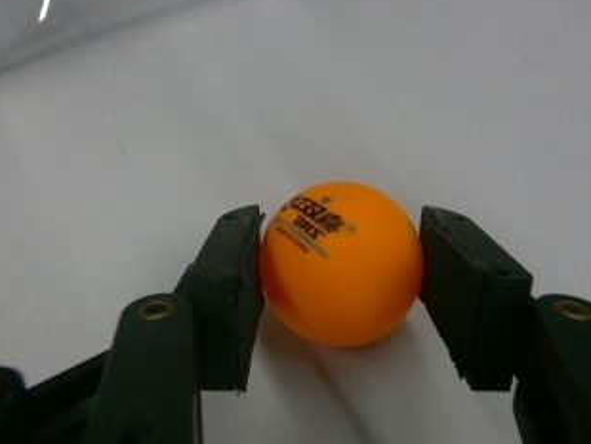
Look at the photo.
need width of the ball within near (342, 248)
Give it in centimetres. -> Just about 3.1 cm.
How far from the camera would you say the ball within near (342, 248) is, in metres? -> Around 0.071 m.
